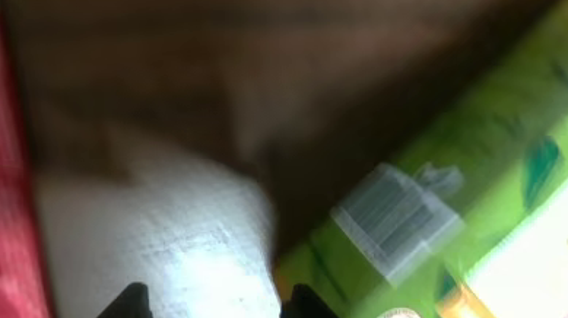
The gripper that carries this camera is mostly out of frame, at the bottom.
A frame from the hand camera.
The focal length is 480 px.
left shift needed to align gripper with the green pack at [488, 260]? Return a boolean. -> False
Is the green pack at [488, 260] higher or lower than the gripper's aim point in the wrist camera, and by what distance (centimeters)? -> 0.9 up
